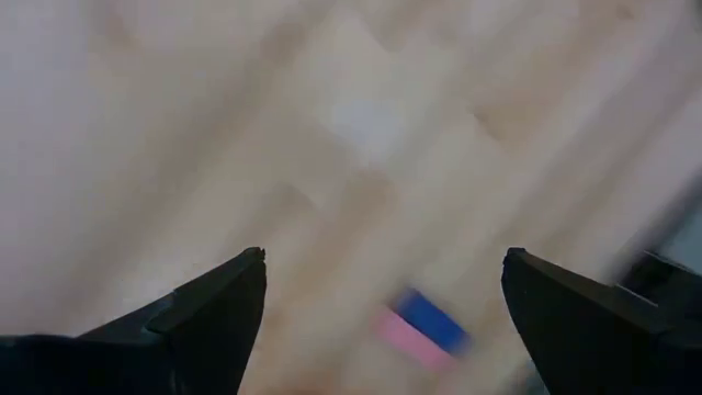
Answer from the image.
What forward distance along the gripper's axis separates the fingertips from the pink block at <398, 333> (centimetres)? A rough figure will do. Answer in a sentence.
The pink block at <398, 333> lies ahead of the gripper tips, along the gripper axis, by 16 centimetres.

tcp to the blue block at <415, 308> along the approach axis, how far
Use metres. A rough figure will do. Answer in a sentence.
The approach depth from the fingertips to the blue block at <415, 308> is about 0.17 metres.

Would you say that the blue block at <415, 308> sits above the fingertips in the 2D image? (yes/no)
No.

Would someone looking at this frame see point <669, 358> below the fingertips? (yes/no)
Yes.

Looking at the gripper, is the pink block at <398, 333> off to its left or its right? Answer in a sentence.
In this image, the pink block at <398, 333> sits on the gripper's right.

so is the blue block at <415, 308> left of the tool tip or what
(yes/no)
No.

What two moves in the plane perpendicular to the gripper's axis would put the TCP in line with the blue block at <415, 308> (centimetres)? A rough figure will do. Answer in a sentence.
To line the gripper up with the blue block at <415, 308> in its own frame, it should move 4 centimetres to the right and 14 centimetres down.

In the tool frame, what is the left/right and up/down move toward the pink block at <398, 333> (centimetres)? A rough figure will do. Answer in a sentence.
Aligning the claw with the pink block at <398, 333> in the gripper frame takes 3 centimetres to the right and 16 centimetres down.

